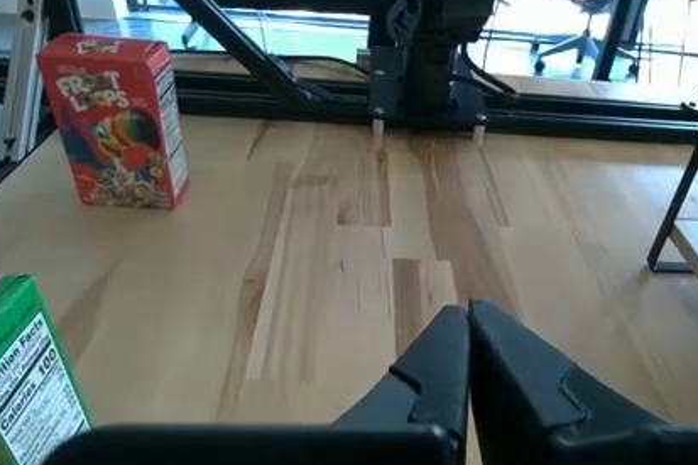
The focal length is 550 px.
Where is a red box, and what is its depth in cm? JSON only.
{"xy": [109, 73], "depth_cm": 36.7}
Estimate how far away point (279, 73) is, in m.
0.56
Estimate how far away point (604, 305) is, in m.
0.39
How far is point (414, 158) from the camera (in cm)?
54.1
